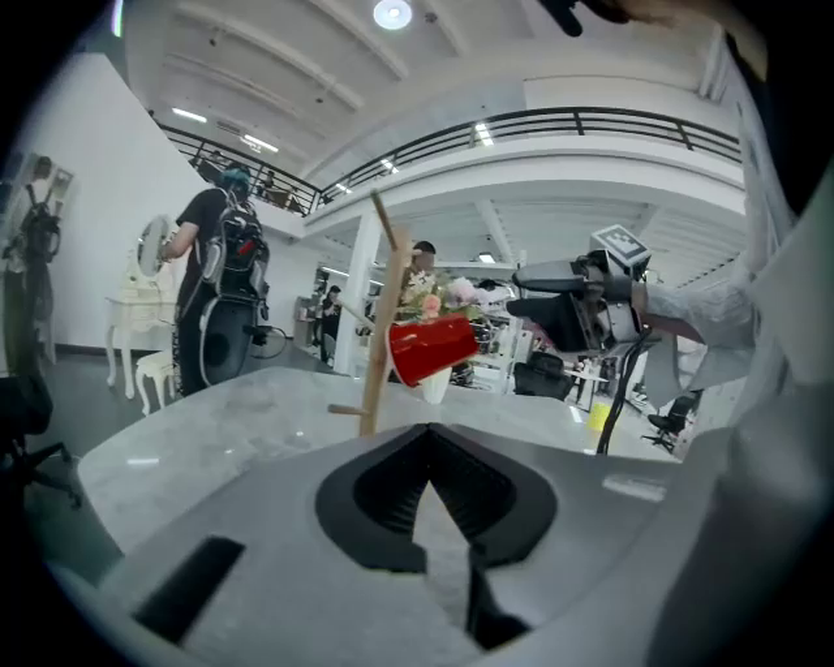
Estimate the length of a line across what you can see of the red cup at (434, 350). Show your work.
Actual size ≈ 4.9 cm
Opposite edges: (426, 322), (440, 371)
Size in the image = √((440 - 426)² + (371 - 322)²) = 51 px
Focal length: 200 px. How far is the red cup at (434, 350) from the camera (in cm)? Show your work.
Distance from the camera = focal length · actual size / size in the image = 200 · 4.9 / 51 = 19.2 cm
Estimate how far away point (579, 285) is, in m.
0.184
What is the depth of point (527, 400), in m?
0.701
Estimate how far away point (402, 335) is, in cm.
18.5
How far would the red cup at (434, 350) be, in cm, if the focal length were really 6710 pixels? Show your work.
Distance from the camera = focal length · actual size / size in the image = 6710 · 4.9 / 51 = 644.7 cm
